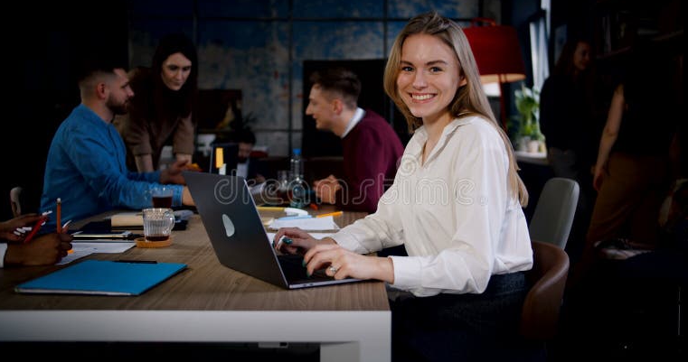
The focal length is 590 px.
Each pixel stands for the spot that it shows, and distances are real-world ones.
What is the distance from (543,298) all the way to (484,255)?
0.20 m

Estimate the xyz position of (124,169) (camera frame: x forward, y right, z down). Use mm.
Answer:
(3133, -1165, -62)

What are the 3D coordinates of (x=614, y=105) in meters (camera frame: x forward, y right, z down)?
(3.88, 1.79, -0.50)

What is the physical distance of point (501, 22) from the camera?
7874 millimetres

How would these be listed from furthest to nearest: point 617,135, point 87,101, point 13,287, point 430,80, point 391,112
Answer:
point 391,112 > point 617,135 > point 87,101 > point 430,80 > point 13,287

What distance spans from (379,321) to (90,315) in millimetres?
539

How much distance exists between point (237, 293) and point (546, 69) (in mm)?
5695

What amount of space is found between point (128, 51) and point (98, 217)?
593 cm

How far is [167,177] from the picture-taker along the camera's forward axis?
10.4ft

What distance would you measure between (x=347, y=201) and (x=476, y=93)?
1.28 metres

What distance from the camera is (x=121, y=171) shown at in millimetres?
3092

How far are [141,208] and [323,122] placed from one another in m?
1.26

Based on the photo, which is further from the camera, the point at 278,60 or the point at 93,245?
the point at 278,60

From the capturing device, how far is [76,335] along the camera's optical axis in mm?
1106

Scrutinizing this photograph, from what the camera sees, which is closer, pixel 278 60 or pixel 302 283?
pixel 302 283

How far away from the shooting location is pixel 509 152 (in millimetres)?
1532

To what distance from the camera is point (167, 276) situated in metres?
1.34

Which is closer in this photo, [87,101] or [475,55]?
[87,101]

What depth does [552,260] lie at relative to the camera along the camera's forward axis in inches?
61.6

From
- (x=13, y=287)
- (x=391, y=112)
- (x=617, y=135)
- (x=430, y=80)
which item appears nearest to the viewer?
(x=13, y=287)

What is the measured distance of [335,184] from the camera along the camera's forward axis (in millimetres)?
2780

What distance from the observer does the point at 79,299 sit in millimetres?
1184

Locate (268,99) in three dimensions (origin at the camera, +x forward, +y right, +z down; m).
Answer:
(7.79, -1.00, -1.08)
